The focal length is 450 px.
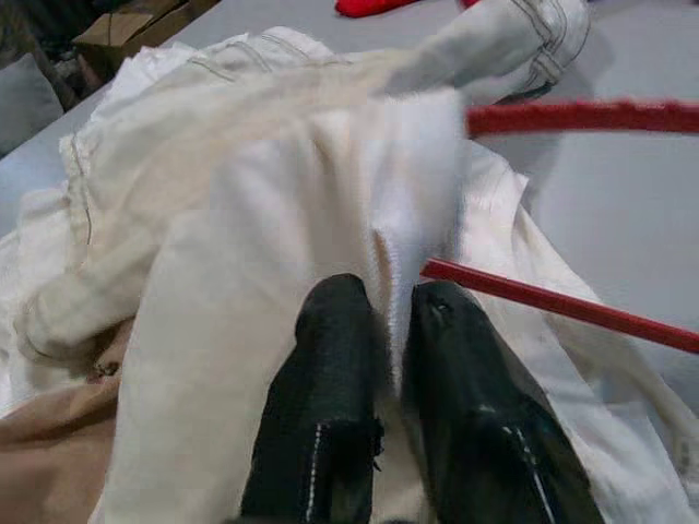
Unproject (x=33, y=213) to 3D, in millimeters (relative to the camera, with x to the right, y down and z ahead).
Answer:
(-271, -44, 376)

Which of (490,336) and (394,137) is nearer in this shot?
(490,336)

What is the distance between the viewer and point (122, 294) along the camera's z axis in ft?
0.65

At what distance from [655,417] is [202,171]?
237 millimetres

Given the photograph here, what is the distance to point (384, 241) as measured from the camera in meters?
0.08

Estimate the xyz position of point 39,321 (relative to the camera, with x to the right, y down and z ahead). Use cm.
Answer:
(-14.4, 2.6, 20.5)

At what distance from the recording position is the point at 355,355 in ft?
0.21

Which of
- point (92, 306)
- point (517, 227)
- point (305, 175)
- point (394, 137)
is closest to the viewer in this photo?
point (394, 137)

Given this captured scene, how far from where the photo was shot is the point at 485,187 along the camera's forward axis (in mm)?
265

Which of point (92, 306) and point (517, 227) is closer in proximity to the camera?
point (92, 306)

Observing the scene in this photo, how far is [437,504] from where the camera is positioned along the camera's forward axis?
66 mm

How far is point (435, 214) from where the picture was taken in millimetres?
87

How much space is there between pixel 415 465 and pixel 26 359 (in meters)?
0.26

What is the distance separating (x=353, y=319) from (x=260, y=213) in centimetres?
6.7

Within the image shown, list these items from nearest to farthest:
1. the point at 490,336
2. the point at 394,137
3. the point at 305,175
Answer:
the point at 490,336, the point at 394,137, the point at 305,175

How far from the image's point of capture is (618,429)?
166mm

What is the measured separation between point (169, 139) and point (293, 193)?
0.20 m

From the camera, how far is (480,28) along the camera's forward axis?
250mm

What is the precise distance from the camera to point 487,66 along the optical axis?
0.886 feet

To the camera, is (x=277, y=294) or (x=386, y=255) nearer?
(x=386, y=255)

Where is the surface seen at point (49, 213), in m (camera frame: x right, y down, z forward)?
(-0.252, -0.043, 0.369)

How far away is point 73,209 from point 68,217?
0.08 meters

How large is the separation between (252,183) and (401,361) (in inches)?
3.10
